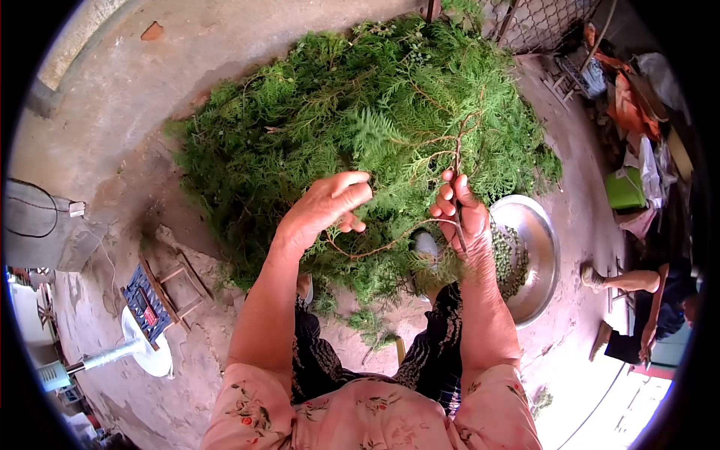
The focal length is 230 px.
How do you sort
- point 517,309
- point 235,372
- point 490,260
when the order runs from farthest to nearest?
1. point 517,309
2. point 490,260
3. point 235,372

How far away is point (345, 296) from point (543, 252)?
802 millimetres

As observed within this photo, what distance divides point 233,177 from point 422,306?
0.742m

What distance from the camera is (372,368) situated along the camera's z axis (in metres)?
0.712

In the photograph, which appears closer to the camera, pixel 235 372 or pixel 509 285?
pixel 235 372

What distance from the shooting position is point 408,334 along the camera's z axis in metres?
0.728

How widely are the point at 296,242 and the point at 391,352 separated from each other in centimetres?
65.1

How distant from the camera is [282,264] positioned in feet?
0.879

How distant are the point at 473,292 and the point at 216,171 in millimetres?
701

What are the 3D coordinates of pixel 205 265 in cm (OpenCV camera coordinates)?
(-58.1, 16.2, 74.6)

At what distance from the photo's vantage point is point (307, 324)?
38.4 centimetres

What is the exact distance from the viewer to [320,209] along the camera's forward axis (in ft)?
0.882

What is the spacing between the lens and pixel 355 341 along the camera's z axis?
721 mm

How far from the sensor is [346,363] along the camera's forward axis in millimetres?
717

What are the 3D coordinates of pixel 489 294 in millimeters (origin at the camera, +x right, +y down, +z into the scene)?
(190, 100, 274)

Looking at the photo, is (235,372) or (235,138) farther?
(235,138)

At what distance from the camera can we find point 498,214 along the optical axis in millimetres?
776

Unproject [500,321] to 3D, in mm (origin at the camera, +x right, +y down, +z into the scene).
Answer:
(205, 139, 257)

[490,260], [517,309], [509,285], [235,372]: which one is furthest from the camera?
[509,285]

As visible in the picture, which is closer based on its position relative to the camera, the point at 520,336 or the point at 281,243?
the point at 281,243

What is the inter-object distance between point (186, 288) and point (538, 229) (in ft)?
4.736

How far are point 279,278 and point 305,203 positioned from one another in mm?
99

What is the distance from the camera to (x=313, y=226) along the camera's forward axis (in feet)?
0.891
